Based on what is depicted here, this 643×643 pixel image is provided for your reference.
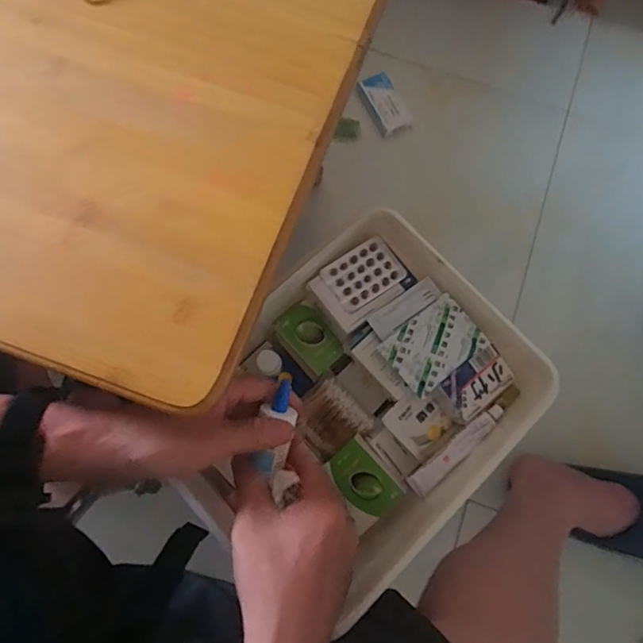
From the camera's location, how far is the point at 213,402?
0.957 ft

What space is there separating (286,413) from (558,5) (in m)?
1.164

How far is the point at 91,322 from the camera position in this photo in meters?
0.296

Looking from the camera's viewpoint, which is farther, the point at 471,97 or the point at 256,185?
the point at 471,97

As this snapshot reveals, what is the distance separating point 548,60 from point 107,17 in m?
1.005

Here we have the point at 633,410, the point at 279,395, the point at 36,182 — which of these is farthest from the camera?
the point at 633,410

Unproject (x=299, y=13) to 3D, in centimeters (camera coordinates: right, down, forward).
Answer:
(-1.7, -23.5, 35.9)

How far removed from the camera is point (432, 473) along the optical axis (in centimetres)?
48.3

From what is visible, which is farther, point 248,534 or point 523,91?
point 523,91

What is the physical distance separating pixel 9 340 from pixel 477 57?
1102 mm

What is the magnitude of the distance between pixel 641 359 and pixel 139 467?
93.3cm

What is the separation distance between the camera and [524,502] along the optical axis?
0.649 metres

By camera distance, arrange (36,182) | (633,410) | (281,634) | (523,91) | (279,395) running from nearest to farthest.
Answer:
1. (281,634)
2. (36,182)
3. (279,395)
4. (633,410)
5. (523,91)

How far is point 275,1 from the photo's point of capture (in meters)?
0.362

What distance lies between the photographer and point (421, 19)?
3.366 ft

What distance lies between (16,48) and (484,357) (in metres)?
0.490

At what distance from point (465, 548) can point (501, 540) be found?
0.169 feet

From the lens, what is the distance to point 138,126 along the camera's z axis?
334 mm

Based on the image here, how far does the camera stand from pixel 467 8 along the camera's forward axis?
1.051 m

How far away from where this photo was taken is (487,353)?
0.503 m

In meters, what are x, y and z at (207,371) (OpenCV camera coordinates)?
(-0.070, 0.030, 0.289)

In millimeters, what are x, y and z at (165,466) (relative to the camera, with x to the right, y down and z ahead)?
(-108, 101, 328)

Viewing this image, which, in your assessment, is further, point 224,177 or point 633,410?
point 633,410
